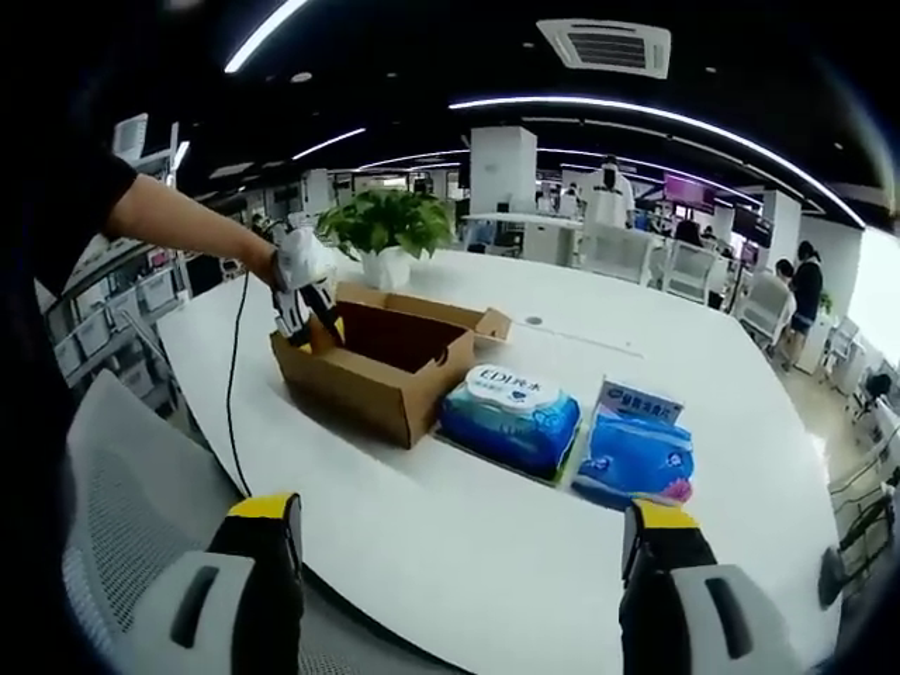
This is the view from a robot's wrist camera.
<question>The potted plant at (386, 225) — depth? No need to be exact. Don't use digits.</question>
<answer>seventy centimetres</answer>
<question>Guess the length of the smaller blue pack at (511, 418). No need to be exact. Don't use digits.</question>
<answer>fourteen centimetres</answer>
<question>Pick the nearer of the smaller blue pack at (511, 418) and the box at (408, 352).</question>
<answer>the smaller blue pack</answer>
